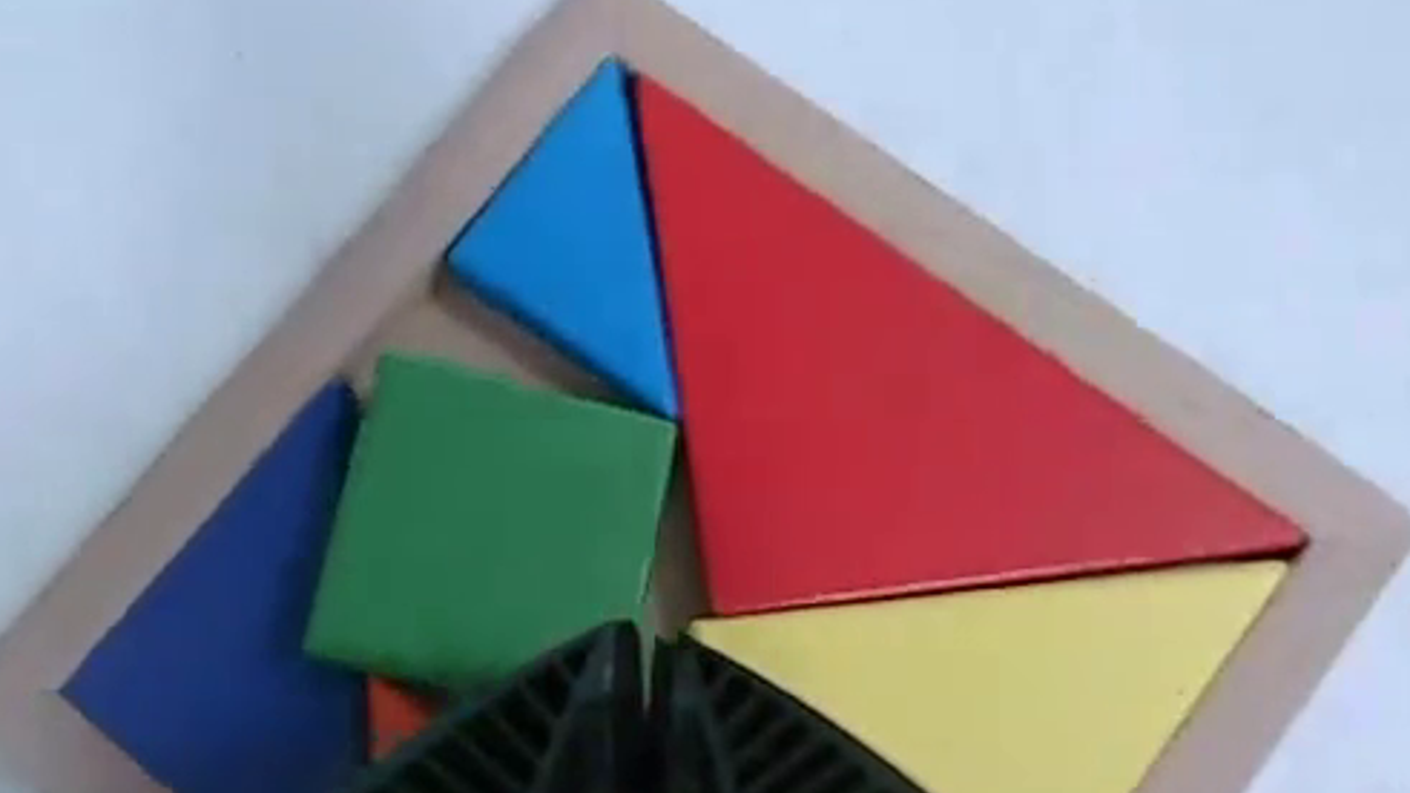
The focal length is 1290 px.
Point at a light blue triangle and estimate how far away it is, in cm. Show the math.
Position in the image: (575, 254)
Endpoints: (449, 264), (654, 235)
Size in pixels = √((654 - 449)² + (264 - 235)²) = 207 px
Real size ≈ 2.5 cm
Distance from the camera = focal length × real size / size in pixels = 1290 × 2.5 / 207 = 15.6 cm
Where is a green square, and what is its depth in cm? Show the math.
Position in the image: (495, 515)
Endpoints: (339, 500), (649, 572)
Size in pixels = √((649 - 339)² + (572 - 500)²) = 318 px
Real size ≈ 3.7 cm
Distance from the camera = focal length × real size / size in pixels = 1290 × 3.7 / 318 = 15.0 cm
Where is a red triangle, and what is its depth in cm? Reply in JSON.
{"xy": [908, 395], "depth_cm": 15.6}
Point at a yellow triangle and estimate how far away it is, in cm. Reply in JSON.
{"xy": [997, 682], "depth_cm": 14.8}
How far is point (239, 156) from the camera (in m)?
0.170
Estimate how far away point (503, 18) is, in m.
0.174
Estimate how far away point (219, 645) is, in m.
0.152
